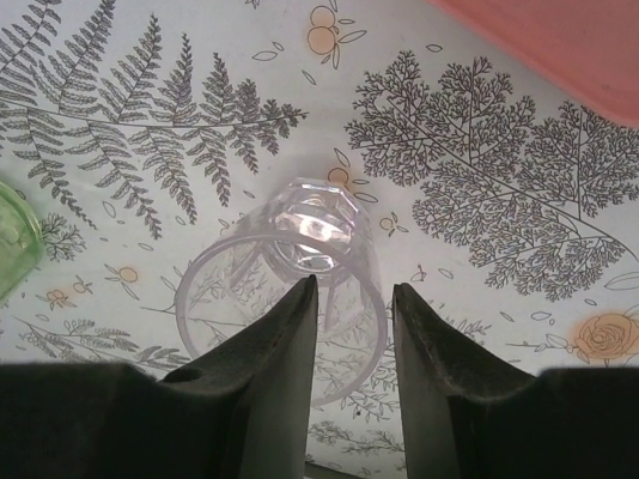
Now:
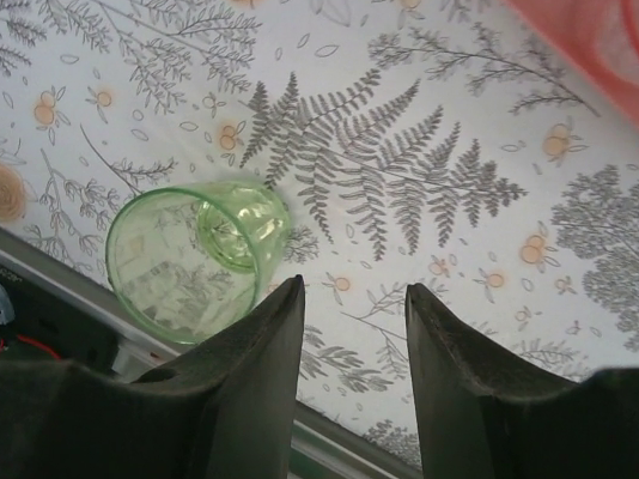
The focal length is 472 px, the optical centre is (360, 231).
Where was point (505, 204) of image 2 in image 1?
[284, 134]
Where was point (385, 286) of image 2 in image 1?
[179, 268]
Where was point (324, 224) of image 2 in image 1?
[76, 207]
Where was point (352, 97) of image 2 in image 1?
[35, 28]
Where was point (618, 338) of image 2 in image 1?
[475, 276]
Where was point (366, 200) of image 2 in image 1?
[113, 166]
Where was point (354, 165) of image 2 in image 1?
[79, 123]
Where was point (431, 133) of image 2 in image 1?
[156, 58]
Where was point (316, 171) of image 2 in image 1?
[37, 141]
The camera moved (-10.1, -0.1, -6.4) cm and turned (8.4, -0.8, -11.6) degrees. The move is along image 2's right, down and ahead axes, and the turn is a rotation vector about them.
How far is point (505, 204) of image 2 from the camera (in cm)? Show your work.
Same point in image 1: (284, 134)
Lens distortion: small
With the camera's turn undone = (284, 134) rotated by (-8.4, 0.8, 11.6) degrees = (306, 192)
Disparity in x = 306 − 505 = -199 px
Pixels from centre = 306 − 360 = -54 px
Depth = (focal length × move right − pixels from centre × move ahead) / disparity = (472 × (-10.1) − (-54) × (-6.4)) / (-199) = (-4767.2 − 345.6) / (-199) = -5112.8 / (-199) = 25.7 cm
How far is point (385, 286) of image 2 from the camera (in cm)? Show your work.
Same point in image 1: (179, 268)
Lens distortion: small
With the camera's turn undone = (179, 268) rotated by (-8.4, 0.8, 11.6) degrees = (173, 301)
Disparity in x = 173 − 385 = -212 px
Pixels from centre = 173 − 360 = -187 px
Depth = (focal length × move right − pixels from centre × move ahead) / disparity = (472 × (-10.1) − (-187) × (-6.4)) / (-212) = (-4767.2 − 1196.8) / (-212) = -5964 / (-212) = 28.1 cm
